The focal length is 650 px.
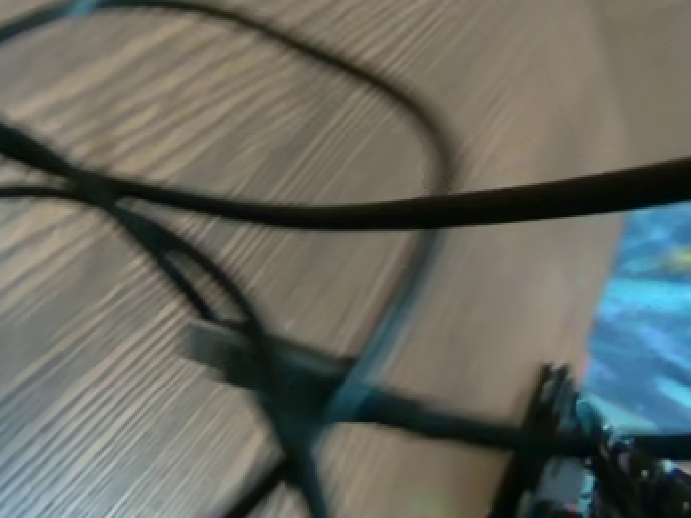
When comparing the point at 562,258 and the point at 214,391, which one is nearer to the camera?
the point at 214,391

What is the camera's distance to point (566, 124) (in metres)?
0.63

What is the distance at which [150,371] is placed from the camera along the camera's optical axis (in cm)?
24.0

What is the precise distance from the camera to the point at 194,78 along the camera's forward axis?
0.27m

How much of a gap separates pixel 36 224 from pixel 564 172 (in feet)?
1.70

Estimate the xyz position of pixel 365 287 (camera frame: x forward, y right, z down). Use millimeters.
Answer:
(353, 10, 15)

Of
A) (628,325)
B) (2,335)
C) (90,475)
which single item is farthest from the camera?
(628,325)

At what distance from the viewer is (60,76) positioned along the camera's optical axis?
0.713ft

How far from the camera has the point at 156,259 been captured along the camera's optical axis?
24.5cm

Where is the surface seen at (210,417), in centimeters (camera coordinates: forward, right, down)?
(26.2, -5.6, 6.4)

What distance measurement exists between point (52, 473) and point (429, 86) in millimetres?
324

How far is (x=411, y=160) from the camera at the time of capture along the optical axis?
401 millimetres

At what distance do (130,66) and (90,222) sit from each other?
6.4cm

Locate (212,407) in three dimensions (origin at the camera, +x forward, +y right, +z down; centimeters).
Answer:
(26.3, -5.5, 6.1)

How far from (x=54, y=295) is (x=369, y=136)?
0.685 feet

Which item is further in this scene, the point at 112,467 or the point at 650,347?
the point at 650,347

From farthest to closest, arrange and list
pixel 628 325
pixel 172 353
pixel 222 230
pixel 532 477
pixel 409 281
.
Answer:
pixel 628 325, pixel 532 477, pixel 409 281, pixel 222 230, pixel 172 353

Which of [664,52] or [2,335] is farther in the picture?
[664,52]

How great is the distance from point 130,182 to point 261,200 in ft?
0.23

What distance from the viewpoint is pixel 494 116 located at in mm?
506

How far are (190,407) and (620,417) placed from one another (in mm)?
1060

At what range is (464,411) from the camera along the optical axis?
434mm

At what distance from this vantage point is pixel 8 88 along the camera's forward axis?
20.2cm
